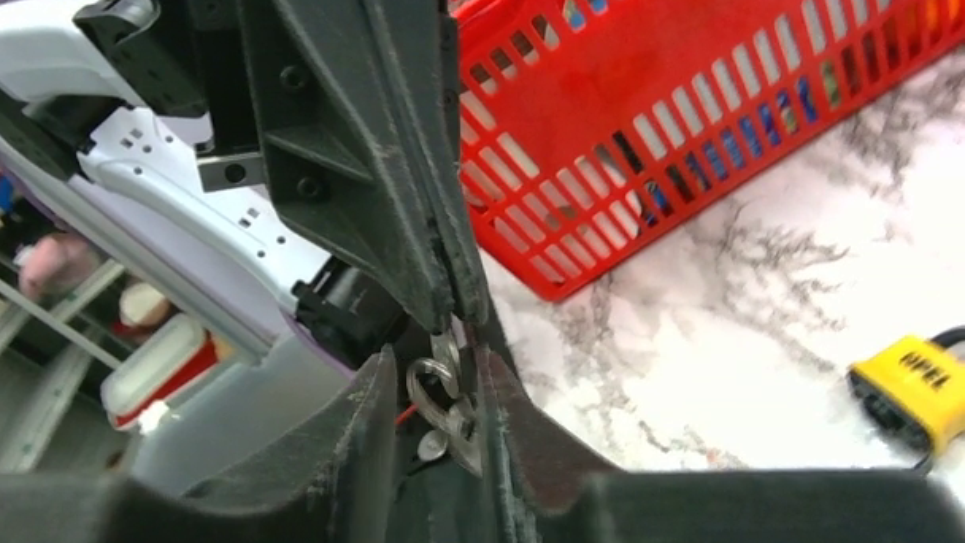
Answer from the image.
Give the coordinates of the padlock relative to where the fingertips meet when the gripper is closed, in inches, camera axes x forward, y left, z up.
(5.2, -8.3, -1.0)
